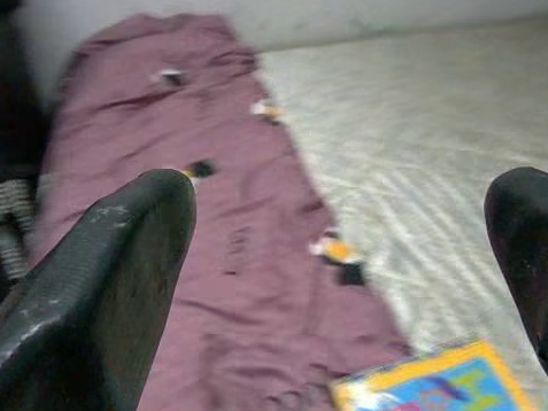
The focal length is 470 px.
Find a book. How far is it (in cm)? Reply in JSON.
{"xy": [453, 397], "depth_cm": 44.6}
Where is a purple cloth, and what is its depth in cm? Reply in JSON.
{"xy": [264, 326], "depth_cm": 52.3}
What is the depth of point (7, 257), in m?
1.000
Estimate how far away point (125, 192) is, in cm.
8.3
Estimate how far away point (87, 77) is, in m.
1.081
